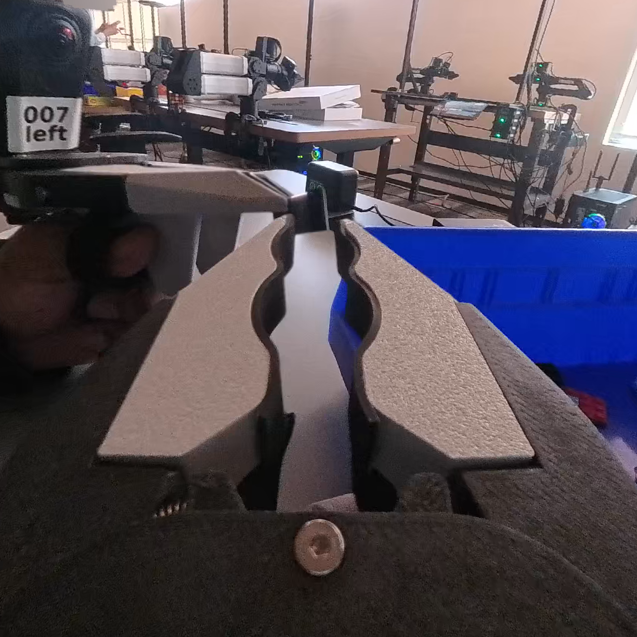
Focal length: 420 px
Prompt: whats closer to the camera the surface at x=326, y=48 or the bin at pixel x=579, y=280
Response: The bin at pixel x=579, y=280

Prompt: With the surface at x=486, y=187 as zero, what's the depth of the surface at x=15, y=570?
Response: -280.6 cm

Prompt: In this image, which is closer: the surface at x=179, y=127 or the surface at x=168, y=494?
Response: The surface at x=168, y=494

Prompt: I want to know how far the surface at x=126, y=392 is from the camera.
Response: 7.6 cm

